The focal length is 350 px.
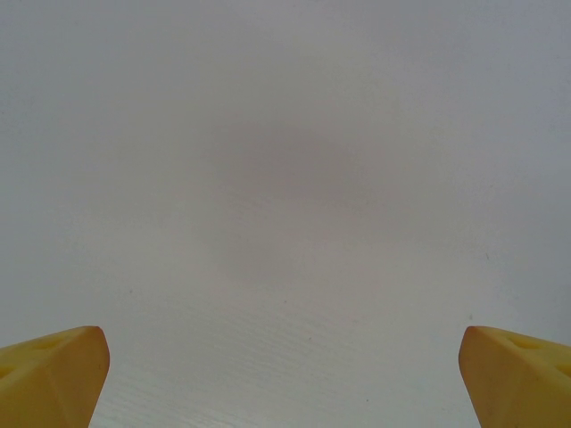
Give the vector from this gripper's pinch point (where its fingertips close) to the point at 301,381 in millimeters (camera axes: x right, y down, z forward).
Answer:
(8, 56, 96)

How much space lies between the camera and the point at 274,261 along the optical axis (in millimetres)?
197

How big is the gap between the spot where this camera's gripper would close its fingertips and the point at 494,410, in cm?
5.0

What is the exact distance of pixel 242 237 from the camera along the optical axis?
198 millimetres

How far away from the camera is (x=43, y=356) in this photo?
0.239 feet

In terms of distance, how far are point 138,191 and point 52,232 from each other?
0.169 ft

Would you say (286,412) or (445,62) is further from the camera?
(445,62)

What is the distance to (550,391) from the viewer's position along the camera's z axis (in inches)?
2.53

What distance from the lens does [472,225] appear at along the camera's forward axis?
208 millimetres

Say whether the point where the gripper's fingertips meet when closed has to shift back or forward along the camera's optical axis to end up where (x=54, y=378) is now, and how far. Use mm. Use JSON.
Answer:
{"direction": "back", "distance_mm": 20}

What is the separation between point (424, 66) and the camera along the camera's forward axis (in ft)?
0.722

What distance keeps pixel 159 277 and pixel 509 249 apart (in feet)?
0.672

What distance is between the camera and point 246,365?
0.189 m

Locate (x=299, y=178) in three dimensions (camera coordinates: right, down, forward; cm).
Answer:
(1.0, -2.1, 20.5)

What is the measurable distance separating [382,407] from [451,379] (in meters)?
0.043

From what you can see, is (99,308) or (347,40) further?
(347,40)

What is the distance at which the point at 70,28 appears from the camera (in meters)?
0.208

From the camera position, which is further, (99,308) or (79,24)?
(79,24)

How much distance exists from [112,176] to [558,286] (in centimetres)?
26.9

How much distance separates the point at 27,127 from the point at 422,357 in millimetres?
260

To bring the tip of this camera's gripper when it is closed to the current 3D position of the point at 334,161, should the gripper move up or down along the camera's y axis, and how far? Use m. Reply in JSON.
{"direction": "up", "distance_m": 0.065}

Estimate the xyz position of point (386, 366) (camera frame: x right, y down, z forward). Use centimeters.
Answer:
(5.8, 8.4, 19.3)

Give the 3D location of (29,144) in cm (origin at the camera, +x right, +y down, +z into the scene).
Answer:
(-14.4, -3.9, 19.7)

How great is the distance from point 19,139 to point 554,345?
0.830ft

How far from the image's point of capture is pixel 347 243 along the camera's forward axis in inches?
7.93
